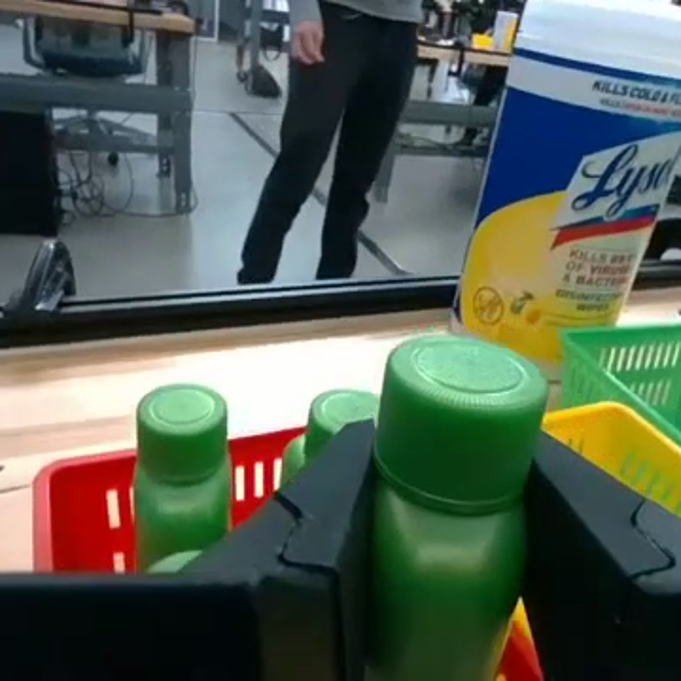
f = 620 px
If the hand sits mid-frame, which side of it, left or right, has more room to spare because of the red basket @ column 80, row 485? Right
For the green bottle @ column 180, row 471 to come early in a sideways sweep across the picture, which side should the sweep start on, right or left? Left
